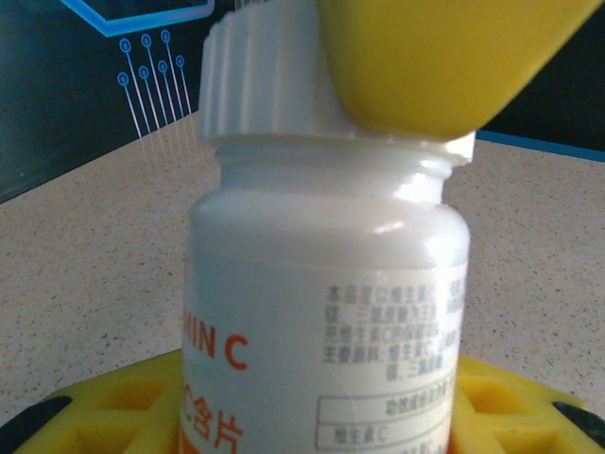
The vector from the bottle near (321, 303) to the cap near (265, 85) has a length of 0.027 metres.
The vector from the surface at (167, 16) to the surface at (576, 225) has a length of 0.594 metres.
The vector from the surface at (77, 78) to the surface at (49, 330) has a length of 0.326 metres.
The vector from the surface at (56, 384) to the surface at (147, 50) has a length of 0.462 metres.
In terms of distance to the camera, between the bottle near (321, 303) and the surface at (576, 225) the larger belongs to the surface at (576, 225).
As far as I can tell, the cap near (265, 85) is 0.045 metres from the camera.
